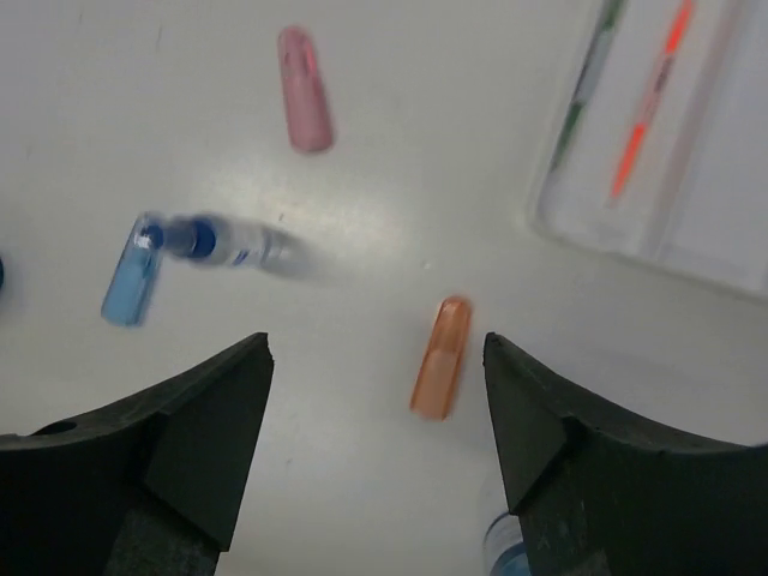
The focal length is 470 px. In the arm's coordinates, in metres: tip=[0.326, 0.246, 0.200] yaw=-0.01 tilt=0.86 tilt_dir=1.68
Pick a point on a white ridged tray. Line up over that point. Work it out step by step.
White ridged tray: pixel (708, 229)
Spot straight below the gripper: (422, 308)
Error right in the picture ≈ 0.187 m
Error up in the picture ≈ 0.054 m
Picture right, in the arm's axes = (cos(yaw), sin(yaw)) = (cos(-0.01), sin(-0.01)) = (1.000, -0.010)
Picture up, in the arm's axes = (-sin(yaw), cos(yaw)) = (0.010, 1.000)
Move = error right * picture right + error up * picture up = 0.187 * (1.000, -0.010) + 0.054 * (0.010, 1.000) = (0.188, 0.052) m
New position = tip + move = (0.326, 0.246) + (0.188, 0.052) = (0.514, 0.298) m
Distance to move = sqrt(0.188^2 + 0.052^2) = 0.195 m
Lined up already (within 0.02 m)? 0.195 >= 0.02, so no
